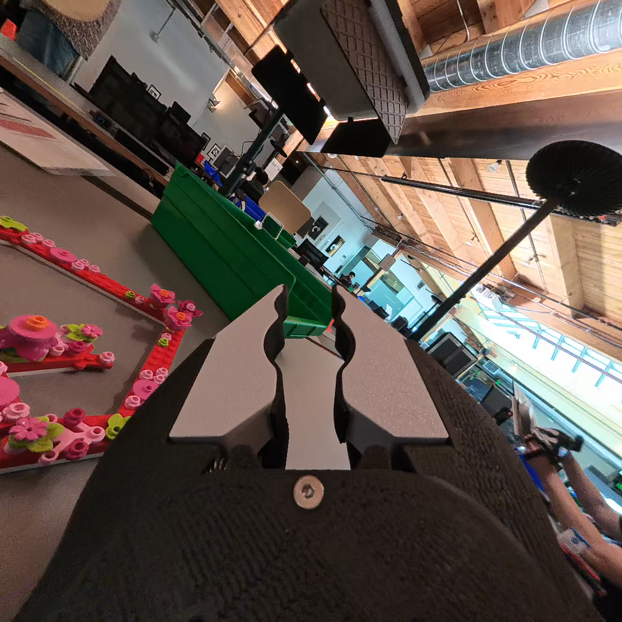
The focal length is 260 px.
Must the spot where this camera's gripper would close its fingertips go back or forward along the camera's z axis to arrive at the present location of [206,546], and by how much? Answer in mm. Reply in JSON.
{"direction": "back", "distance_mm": 110}

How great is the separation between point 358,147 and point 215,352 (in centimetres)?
53.7

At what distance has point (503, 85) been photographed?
2.09m

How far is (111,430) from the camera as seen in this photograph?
12.3cm

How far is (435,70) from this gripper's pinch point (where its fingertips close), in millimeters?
3007

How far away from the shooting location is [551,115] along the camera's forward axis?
1.84 metres

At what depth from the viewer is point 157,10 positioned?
15.934 ft

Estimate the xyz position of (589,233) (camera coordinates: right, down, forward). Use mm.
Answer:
(3626, -1013, 3394)

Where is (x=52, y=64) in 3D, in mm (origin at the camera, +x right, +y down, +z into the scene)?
(-1677, -1603, 1696)

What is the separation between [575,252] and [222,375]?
5.50 m

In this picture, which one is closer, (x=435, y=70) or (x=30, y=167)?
(x=30, y=167)

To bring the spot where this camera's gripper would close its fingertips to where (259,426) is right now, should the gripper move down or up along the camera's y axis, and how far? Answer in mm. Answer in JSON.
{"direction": "down", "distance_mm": 44}

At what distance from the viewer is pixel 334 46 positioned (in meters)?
0.41

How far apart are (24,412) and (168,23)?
7818mm

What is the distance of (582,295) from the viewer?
454.9 cm

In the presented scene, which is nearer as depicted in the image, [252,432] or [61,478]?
[252,432]

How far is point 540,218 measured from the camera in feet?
3.79

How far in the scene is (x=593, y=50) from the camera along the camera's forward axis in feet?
4.39

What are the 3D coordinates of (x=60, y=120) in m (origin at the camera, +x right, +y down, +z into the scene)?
(-1.200, -0.916, 1.252)

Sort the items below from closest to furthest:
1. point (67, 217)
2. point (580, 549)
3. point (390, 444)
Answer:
1. point (390, 444)
2. point (67, 217)
3. point (580, 549)

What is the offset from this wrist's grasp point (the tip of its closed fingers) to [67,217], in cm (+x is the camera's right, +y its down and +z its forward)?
(-24.7, -8.2, 11.2)

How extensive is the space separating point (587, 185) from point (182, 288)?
1.60 metres

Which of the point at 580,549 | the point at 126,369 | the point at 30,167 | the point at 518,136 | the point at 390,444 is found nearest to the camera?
the point at 390,444

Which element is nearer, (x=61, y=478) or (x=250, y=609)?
(x=250, y=609)

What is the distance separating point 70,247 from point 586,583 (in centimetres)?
136.8

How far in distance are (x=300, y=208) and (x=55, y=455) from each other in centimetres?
191.3

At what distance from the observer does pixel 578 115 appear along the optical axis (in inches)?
66.85
